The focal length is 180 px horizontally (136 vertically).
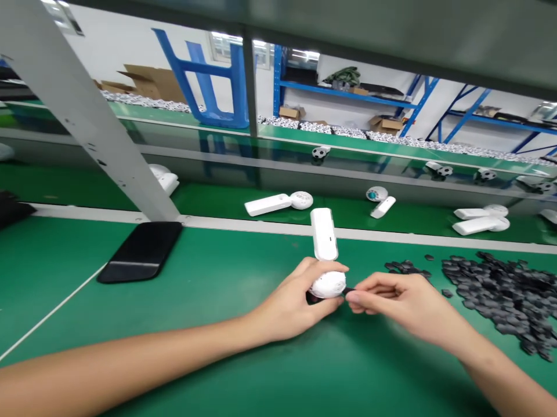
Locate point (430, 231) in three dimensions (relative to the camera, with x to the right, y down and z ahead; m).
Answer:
(0.443, 0.091, 0.450)

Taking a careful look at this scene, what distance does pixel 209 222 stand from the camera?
16.97 inches

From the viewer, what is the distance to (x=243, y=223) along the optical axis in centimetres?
42.3

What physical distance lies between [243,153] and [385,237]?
99.4cm

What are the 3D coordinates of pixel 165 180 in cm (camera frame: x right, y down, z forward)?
(-27.1, -9.1, 51.8)

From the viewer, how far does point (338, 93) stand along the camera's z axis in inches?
82.46

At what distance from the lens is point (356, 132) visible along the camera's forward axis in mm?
2042

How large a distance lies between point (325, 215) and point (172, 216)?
13.26 inches

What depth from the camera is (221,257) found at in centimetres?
35.6

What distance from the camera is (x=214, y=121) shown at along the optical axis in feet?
3.594

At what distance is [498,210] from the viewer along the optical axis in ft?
1.476

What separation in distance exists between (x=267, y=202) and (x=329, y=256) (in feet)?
0.837

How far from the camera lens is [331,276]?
0.240 m

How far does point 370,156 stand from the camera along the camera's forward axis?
8.166ft

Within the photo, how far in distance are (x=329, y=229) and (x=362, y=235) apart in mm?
230

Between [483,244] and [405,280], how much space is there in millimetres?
447

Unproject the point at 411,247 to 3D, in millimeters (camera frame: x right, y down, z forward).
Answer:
(326, 127, 385)

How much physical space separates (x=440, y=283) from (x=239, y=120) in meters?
1.222
